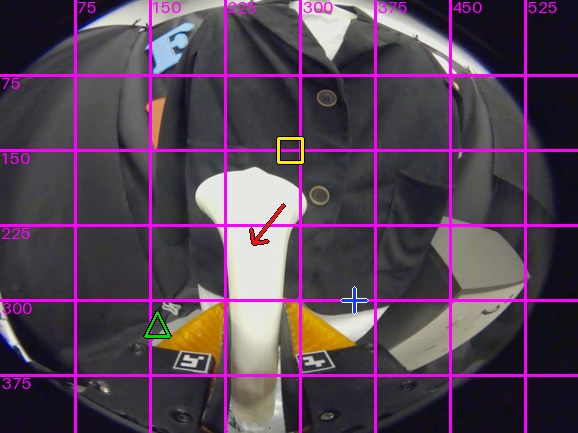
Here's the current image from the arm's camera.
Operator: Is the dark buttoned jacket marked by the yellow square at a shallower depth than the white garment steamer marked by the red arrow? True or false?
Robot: False.
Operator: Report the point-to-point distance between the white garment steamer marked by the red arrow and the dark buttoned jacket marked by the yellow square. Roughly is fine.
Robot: 0.11 m.
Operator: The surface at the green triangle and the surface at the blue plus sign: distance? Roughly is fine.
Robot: 1.15 m.
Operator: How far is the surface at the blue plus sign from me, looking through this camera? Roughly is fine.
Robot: 0.24 m.
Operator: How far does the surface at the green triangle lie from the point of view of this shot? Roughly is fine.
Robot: 0.79 m.
